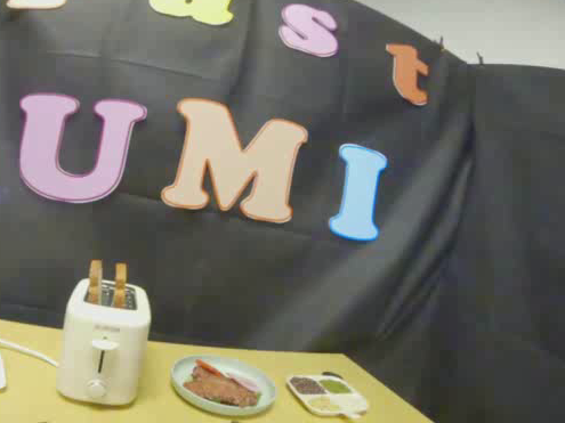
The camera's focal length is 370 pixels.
Measured from the camera, the farther of the surface at (244, 284) and the surface at (409, 54) is the surface at (409, 54).
Measured from the camera, the farther of the surface at (62, 11) and the surface at (162, 420) is the surface at (62, 11).
Measured from the camera, the farther of the surface at (396, 57) and the surface at (223, 96) is the surface at (396, 57).
The surface at (239, 9) appears at a camera distance of 99.3 cm.
